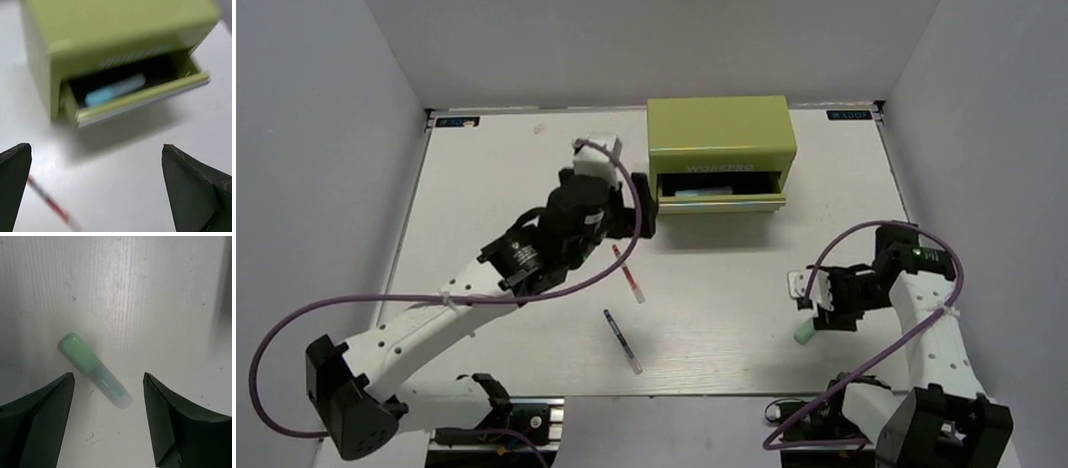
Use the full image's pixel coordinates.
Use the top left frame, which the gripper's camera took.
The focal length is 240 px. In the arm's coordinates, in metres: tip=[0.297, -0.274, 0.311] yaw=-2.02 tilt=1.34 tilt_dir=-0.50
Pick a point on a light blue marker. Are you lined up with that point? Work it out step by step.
Light blue marker: pixel (115, 91)
Spot straight below the gripper: (66, 202)
Gap right in the picture ≈ 0.063 m
Gap up in the picture ≈ 0.170 m
Picture right, in the arm's axes = (cos(yaw), sin(yaw)) = (cos(-2.02), sin(-2.02)) = (-0.434, -0.901)
Picture up, in the arm's axes = (-sin(yaw), cos(yaw)) = (0.901, -0.434)
Move = gap right × picture right + gap up × picture up = 0.063 × (-0.434, -0.901) + 0.170 × (0.901, -0.434) = (0.126, -0.131) m
New position = tip + move = (0.297, -0.274) + (0.126, -0.131) = (0.423, -0.405) m
Distance to move = √(0.126² + (-0.131)²) = 0.182 m
Lined up (within 0.02 m)? 0.182 ≥ 0.02, so no
